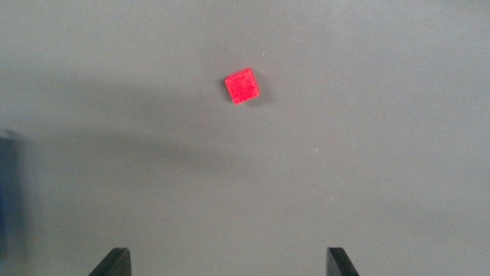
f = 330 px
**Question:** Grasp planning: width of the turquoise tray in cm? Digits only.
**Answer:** Not visible

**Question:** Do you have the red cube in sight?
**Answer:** Yes

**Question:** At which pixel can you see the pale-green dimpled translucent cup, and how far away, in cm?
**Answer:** Pale-green dimpled translucent cup not found

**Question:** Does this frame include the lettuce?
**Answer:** No

